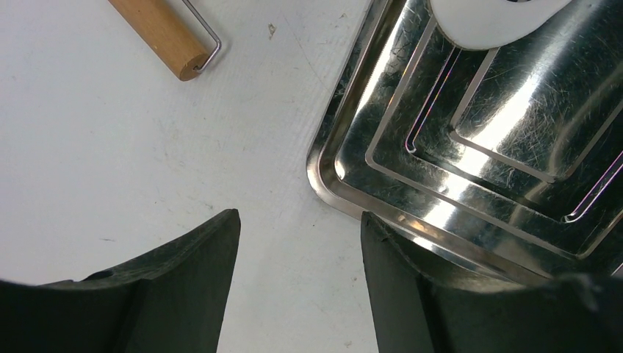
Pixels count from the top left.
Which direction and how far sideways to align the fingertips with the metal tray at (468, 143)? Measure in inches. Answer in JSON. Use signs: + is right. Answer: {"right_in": 4.7}
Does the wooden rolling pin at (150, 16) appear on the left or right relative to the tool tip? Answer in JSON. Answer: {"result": "left"}
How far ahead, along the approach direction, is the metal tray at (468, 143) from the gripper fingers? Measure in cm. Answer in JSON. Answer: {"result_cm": 8.5}
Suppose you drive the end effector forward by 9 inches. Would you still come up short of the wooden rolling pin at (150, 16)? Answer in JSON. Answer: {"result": false}
